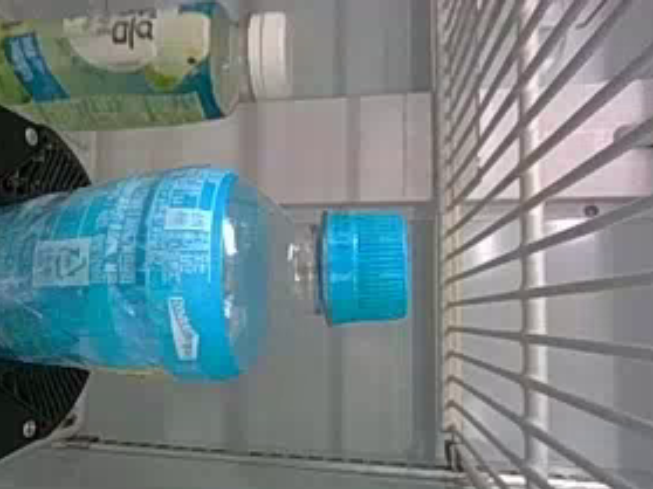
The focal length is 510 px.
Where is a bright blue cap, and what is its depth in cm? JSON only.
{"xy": [366, 249], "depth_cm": 13.9}
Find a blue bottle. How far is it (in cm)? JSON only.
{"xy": [129, 274], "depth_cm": 12.5}
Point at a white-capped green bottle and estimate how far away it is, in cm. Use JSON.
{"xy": [136, 69], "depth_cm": 23.8}
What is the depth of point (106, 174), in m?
0.42
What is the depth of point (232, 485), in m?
0.31
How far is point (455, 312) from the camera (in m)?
0.35
